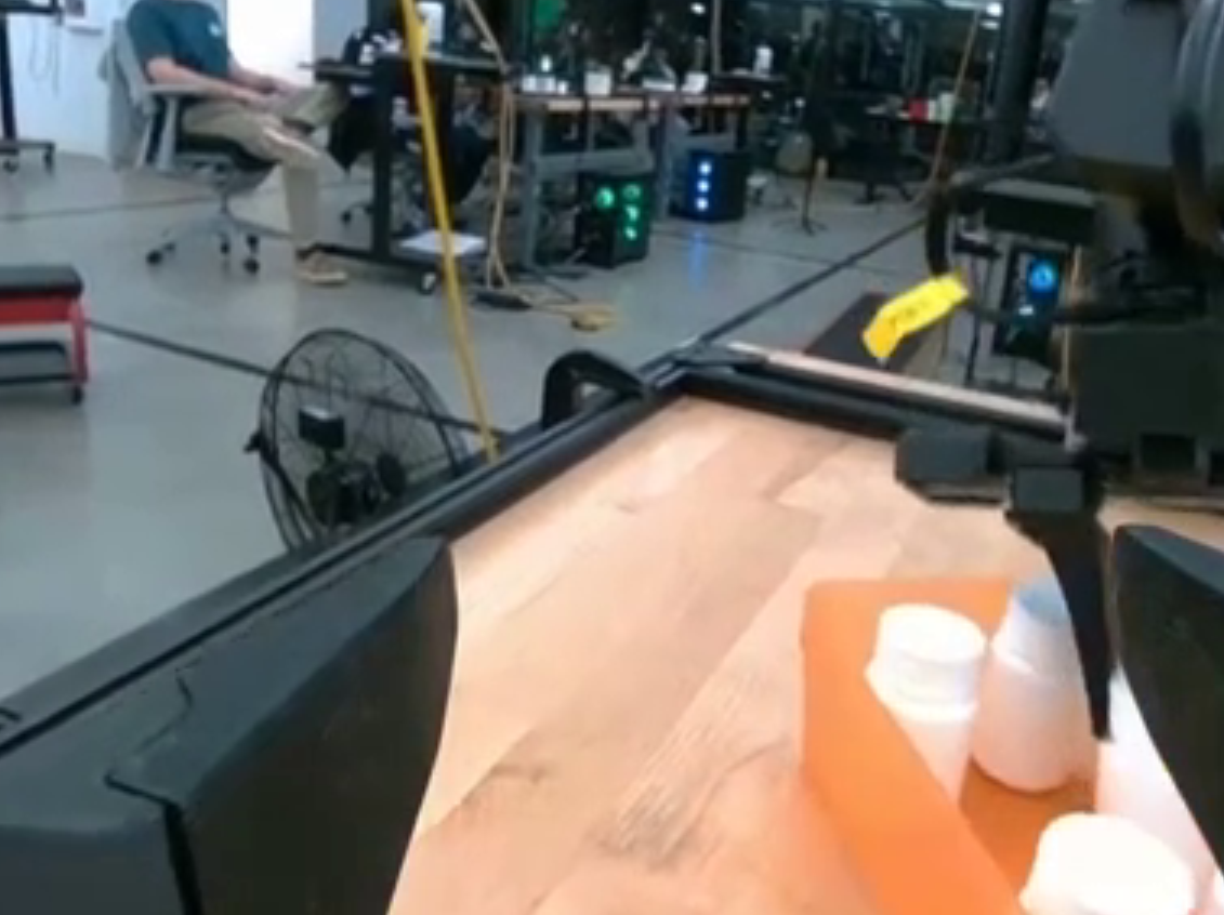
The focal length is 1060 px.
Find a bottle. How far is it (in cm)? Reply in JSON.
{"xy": [1030, 689], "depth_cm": 37.3}
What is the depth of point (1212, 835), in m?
0.090
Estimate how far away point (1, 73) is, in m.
5.052
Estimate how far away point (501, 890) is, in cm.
32.3
